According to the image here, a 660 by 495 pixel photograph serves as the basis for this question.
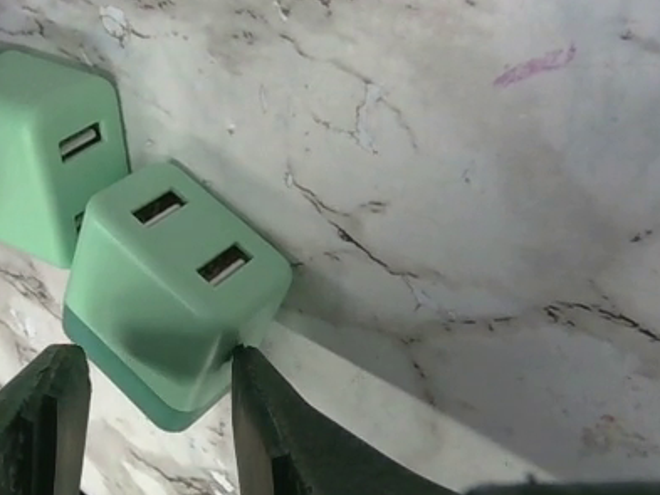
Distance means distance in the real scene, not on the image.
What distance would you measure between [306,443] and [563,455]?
62mm

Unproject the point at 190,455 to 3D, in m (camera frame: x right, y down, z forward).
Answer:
(-0.042, 0.064, 0.217)

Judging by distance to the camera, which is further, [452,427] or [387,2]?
[452,427]

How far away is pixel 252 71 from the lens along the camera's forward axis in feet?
0.429

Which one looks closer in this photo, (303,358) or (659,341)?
(659,341)

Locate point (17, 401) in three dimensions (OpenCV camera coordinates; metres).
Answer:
(-0.045, 0.023, 0.100)

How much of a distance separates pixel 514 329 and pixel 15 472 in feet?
0.270

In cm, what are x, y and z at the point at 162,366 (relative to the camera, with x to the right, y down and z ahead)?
(-3.4, 2.5, 14.6)

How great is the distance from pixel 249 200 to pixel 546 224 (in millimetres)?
58

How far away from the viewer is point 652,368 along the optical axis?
0.117 metres

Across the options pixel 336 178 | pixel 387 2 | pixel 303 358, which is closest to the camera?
pixel 387 2

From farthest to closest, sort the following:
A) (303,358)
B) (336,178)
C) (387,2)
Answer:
(303,358) > (336,178) > (387,2)

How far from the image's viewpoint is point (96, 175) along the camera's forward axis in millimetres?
153

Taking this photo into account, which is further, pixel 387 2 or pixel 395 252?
pixel 395 252

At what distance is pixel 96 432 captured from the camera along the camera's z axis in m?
0.252

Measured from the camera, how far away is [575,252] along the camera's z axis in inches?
4.53

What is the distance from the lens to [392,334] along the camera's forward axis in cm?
14.4

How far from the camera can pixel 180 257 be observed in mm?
139

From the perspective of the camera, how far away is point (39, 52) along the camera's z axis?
0.534 feet

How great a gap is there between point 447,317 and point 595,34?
0.177 feet

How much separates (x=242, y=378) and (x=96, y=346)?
51 millimetres

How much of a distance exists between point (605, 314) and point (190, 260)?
7.1 cm

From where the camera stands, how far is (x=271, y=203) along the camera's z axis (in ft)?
0.474
